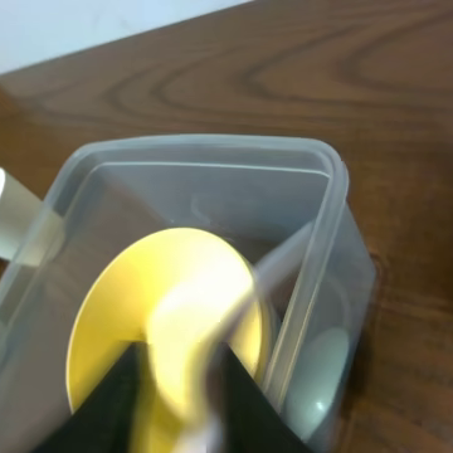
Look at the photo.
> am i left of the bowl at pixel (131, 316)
No.
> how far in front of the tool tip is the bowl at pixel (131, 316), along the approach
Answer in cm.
Around 12.9 centimeters forward.
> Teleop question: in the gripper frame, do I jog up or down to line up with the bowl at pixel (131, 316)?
Move the gripper down.
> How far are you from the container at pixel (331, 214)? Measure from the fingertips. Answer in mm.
roughly 78 millimeters
